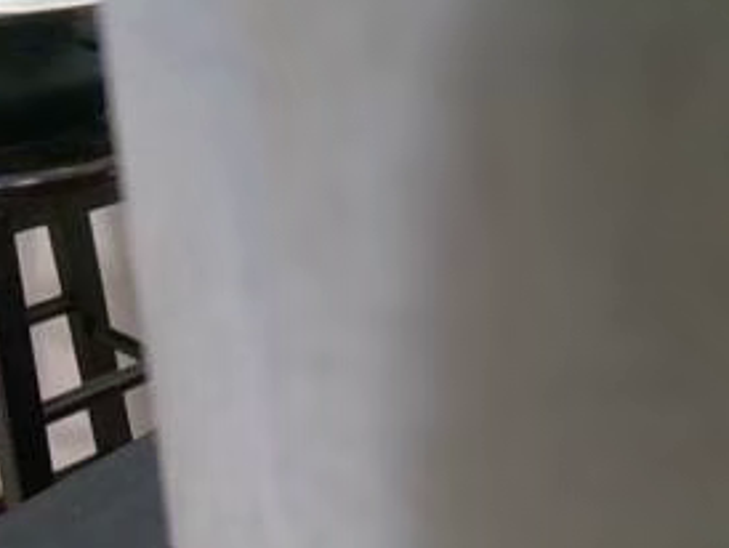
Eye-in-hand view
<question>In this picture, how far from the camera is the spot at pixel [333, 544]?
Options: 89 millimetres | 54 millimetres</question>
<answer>54 millimetres</answer>
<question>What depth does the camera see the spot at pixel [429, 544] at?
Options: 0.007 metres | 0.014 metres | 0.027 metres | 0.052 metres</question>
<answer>0.052 metres</answer>
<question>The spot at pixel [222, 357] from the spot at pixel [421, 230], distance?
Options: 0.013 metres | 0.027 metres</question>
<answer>0.013 metres</answer>
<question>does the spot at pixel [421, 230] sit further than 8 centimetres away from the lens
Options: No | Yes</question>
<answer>No</answer>
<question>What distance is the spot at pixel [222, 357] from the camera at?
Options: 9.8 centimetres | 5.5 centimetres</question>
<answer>5.5 centimetres</answer>
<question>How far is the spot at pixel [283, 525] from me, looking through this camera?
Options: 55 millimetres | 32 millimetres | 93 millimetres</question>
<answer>55 millimetres</answer>
